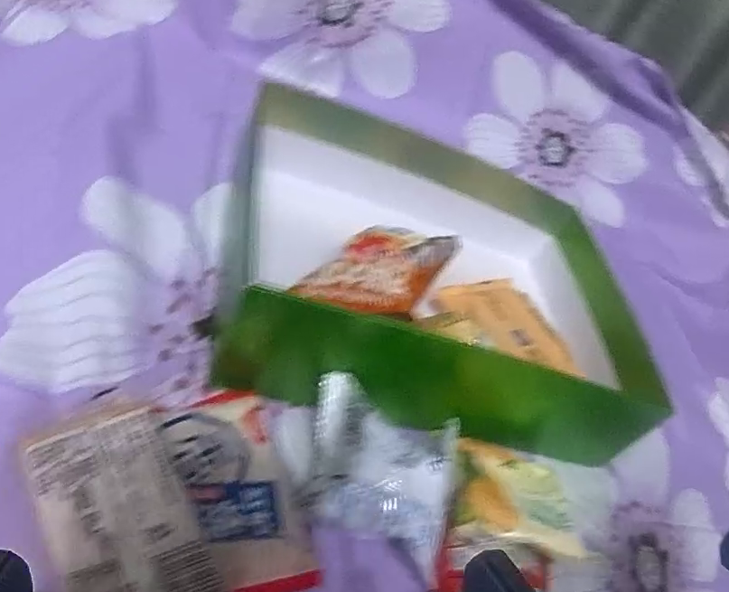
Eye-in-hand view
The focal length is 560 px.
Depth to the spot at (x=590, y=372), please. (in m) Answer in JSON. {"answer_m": 0.379}
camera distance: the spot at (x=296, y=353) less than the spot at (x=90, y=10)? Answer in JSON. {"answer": true}
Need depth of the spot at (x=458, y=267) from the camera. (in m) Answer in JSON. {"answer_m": 0.417}
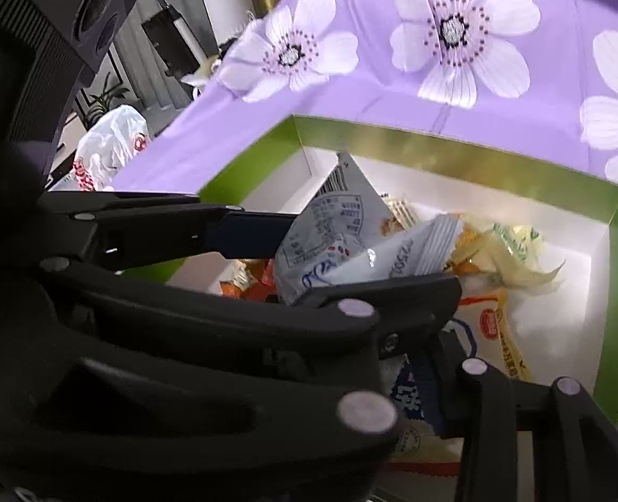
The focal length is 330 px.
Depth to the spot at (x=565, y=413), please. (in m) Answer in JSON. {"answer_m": 0.049}
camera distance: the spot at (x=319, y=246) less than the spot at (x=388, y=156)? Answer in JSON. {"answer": true}
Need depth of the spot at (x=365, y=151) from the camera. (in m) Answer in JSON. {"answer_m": 0.243}
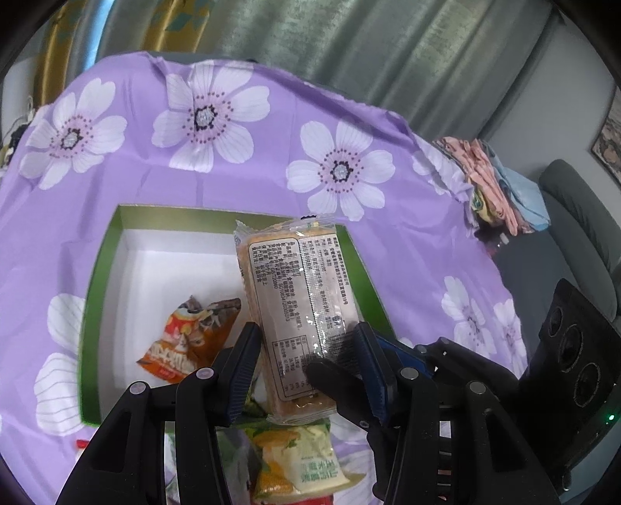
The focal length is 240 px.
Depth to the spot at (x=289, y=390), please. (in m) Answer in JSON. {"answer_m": 0.106}
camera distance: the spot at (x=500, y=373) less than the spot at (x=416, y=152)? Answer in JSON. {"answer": true}
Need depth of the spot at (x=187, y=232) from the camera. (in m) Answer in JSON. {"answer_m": 0.234}
